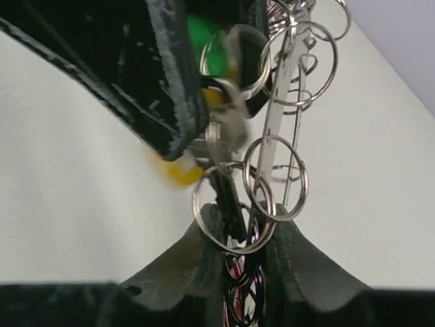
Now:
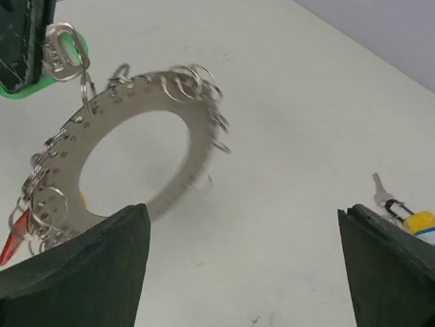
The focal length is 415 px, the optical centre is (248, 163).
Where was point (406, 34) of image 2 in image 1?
out of view
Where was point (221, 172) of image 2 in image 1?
hidden
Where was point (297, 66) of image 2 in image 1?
[379, 132]
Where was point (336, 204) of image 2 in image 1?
hidden
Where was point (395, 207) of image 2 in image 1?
out of view
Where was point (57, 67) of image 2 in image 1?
moved
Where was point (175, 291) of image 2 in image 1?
out of view
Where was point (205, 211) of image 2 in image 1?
hidden
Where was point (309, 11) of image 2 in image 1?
[398, 75]
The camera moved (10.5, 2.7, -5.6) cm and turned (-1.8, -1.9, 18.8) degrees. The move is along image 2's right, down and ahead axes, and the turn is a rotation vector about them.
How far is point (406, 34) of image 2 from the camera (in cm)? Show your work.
In image 1: out of view, so can't triangulate
Depth ≈ 64.1 cm
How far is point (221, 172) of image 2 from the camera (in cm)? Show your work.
In image 1: hidden, so can't triangulate
Depth ≈ 49.5 cm
